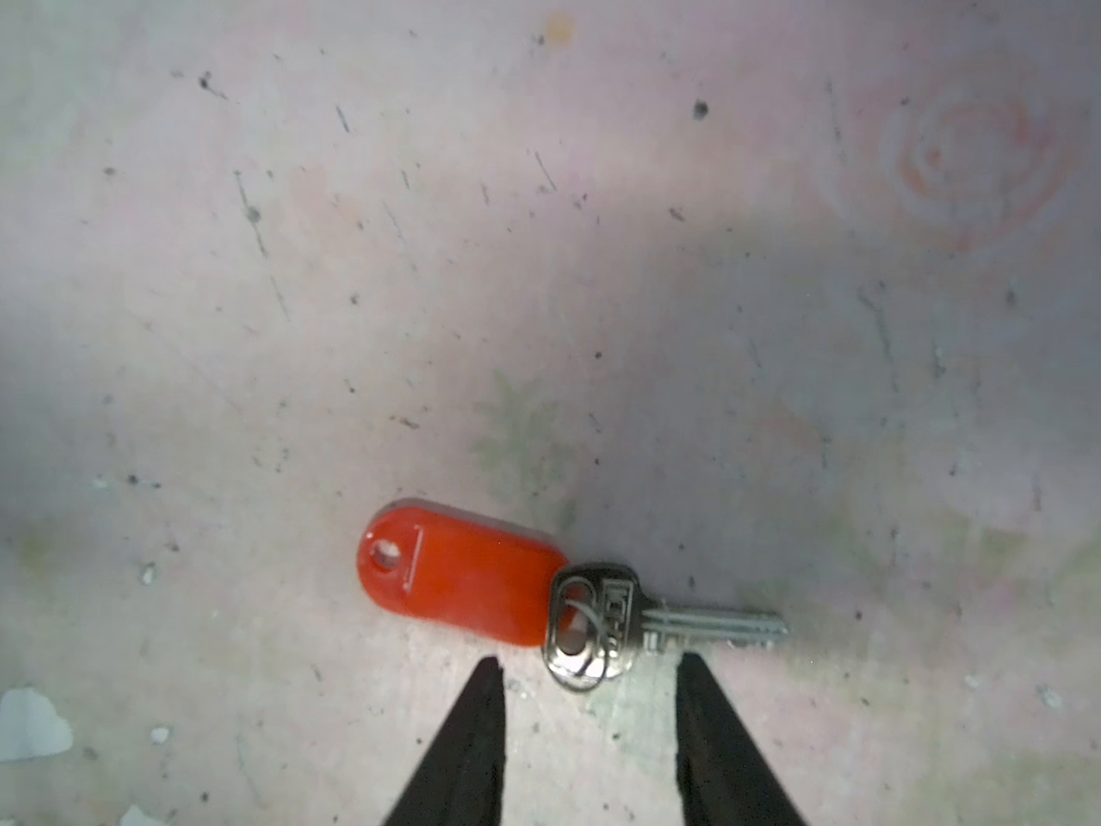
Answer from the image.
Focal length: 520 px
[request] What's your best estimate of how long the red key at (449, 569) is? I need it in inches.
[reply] approximately 1.7 in
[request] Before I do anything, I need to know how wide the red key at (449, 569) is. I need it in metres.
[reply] approximately 0.022 m
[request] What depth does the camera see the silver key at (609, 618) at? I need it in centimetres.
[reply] approximately 11.6 cm
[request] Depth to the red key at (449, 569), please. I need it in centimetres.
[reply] approximately 11.4 cm
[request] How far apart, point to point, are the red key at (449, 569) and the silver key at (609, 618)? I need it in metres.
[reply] approximately 0.036 m
